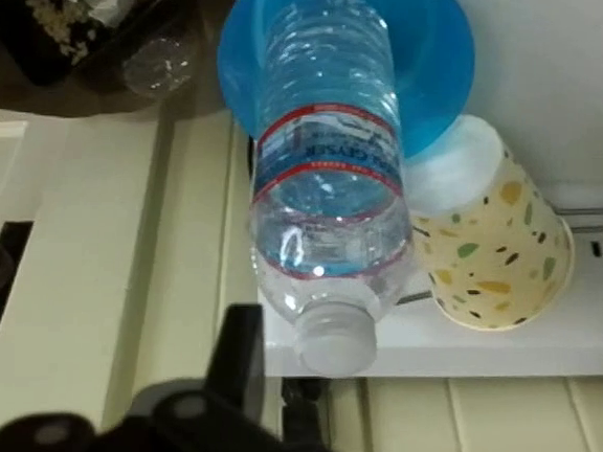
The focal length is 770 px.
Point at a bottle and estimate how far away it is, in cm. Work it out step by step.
Pixel: (332, 254)
Edges: (254, 191), (401, 176)
Apparent span = √((401 − 254)² + (191 − 176)²) = 148 px
Physical span ≈ 5.5 cm
Depth = focal length × physical span / apparent span = 770 × 5.5 / 148 = 28.6 cm
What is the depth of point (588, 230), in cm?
47.7
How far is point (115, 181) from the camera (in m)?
0.666
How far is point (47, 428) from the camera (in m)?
0.106
